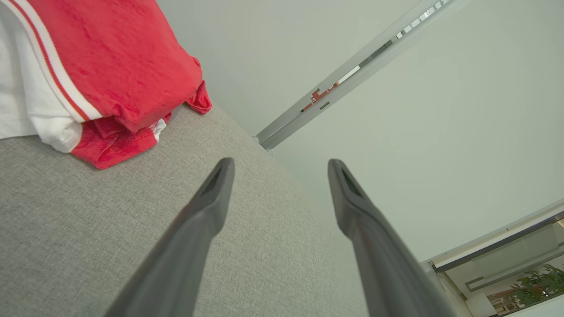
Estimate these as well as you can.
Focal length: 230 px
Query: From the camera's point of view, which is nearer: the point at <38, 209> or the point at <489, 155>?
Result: The point at <38, 209> is closest.
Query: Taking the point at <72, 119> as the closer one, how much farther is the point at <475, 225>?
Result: Roughly 0.850 m farther from the camera.
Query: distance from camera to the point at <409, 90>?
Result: Its depth is about 0.709 m.
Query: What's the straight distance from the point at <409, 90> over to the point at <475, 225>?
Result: I get 0.737 m.
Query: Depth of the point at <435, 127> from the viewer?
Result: It's 0.774 m away.
